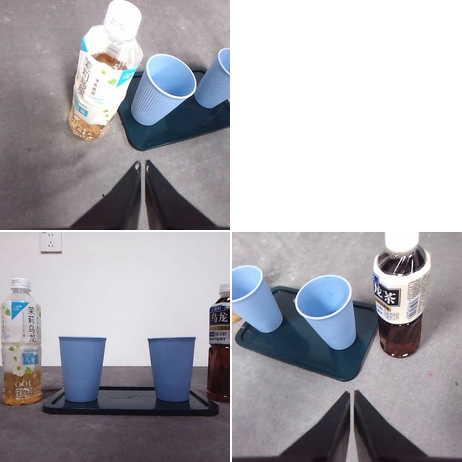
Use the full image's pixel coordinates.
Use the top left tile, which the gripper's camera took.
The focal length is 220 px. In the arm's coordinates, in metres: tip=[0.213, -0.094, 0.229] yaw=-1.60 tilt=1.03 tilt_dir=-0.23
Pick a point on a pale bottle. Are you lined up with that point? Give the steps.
Pale bottle: at (102, 76)
Going straight down, the gripper lands at: (94, 229)
Gap right in the image ≈ -0.029 m (measured parallel to the ground, though from here the point appears right of the landing spot)
Gap up in the image ≈ 0.108 m
Image right, in the arm's axes = (cos(yaw), sin(yaw)) = (cos(-1.60), sin(-1.60)) = (-0.029, -1.000)
Image up, in the arm's axes = (-sin(yaw), cos(yaw)) = (1.000, -0.029)
Move = gap right * image right + gap up * image up = -0.029 * (-0.029, -1.000) + 0.108 * (1.000, -0.029) = (0.109, 0.026) m
New position = tip + move = (0.213, -0.094) + (0.109, 0.026) = (0.322, -0.068) m
Distance to move = sqrt(0.109^2 + 0.026^2) = 0.112 m
Lined up (within 0.02 m)? 0.112 >= 0.02, so no
